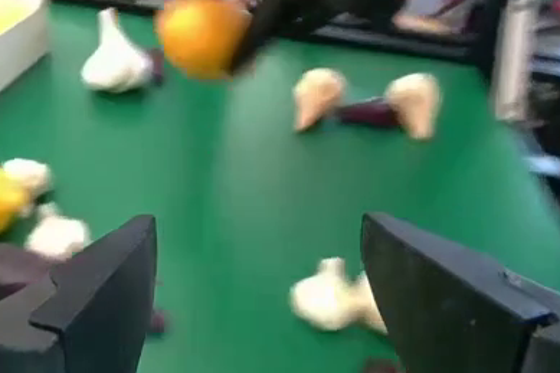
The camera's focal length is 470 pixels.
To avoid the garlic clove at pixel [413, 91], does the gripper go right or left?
left
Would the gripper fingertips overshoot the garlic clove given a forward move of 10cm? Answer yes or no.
no
